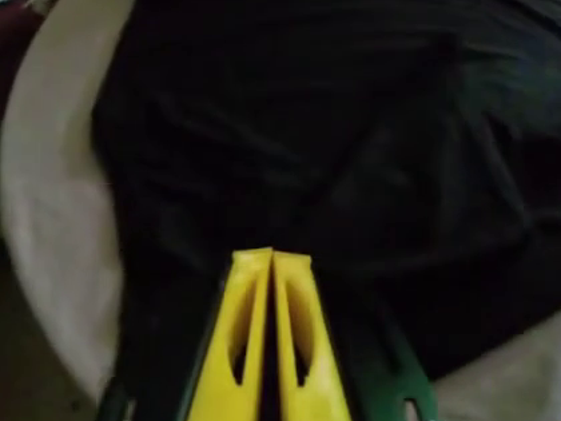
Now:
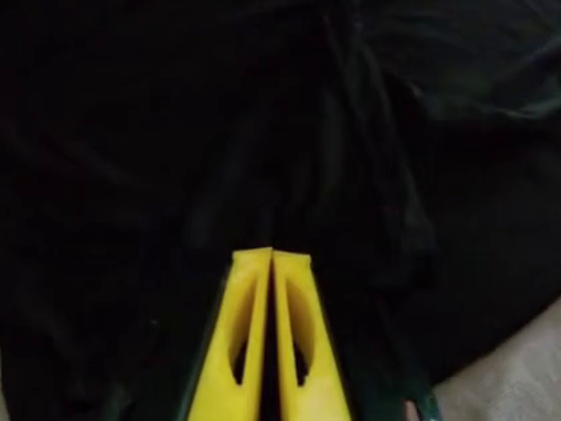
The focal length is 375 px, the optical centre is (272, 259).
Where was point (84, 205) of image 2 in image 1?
[237, 165]
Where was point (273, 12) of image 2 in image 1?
[397, 52]
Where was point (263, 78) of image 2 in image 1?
[394, 96]
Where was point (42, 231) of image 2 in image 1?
[191, 181]
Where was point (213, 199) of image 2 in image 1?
[355, 174]
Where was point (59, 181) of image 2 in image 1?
[213, 144]
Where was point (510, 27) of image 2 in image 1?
out of view
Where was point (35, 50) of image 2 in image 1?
[185, 41]
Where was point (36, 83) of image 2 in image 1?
[189, 67]
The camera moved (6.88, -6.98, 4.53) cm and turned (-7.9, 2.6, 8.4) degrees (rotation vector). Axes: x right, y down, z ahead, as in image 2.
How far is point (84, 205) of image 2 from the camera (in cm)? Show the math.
Same point in image 1: (237, 165)
Lens distortion: too large to triangulate
Estimated depth ≈ 22.3 cm
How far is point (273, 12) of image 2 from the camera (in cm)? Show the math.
Same point in image 1: (397, 52)
Lens distortion: too large to triangulate
Estimated depth ≈ 22.9 cm
